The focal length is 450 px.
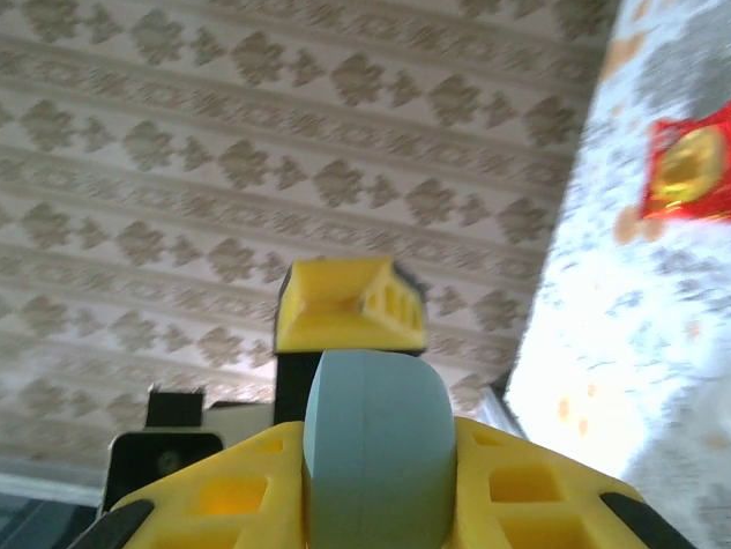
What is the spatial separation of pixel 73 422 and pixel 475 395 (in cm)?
66.2

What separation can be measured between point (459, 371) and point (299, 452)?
0.672m

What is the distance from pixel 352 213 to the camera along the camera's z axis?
0.658m

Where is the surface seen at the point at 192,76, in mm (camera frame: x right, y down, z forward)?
(-235, -268, 609)

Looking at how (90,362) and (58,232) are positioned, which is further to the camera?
(90,362)

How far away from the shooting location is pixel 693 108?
368 mm

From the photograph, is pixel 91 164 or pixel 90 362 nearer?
pixel 91 164

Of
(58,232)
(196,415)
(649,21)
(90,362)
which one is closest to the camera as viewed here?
(196,415)

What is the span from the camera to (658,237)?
383 millimetres

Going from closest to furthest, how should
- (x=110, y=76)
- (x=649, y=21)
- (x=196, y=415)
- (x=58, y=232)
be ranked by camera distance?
(x=196, y=415) → (x=649, y=21) → (x=110, y=76) → (x=58, y=232)

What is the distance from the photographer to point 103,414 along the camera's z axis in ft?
2.421

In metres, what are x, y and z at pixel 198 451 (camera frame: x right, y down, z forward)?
(-0.065, 0.068, 0.174)

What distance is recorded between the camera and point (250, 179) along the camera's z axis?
2.116ft

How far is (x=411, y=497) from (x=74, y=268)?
0.751 meters

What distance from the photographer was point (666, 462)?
0.328 m

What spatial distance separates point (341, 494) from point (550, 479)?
32 millimetres

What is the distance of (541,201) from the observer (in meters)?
0.653

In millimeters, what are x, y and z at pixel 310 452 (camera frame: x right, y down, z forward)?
(-9, 29, 74)

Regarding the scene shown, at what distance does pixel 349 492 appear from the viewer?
70 millimetres

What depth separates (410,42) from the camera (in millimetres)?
600

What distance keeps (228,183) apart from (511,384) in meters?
0.492

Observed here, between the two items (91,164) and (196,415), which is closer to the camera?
(196,415)

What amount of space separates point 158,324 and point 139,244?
0.126 metres
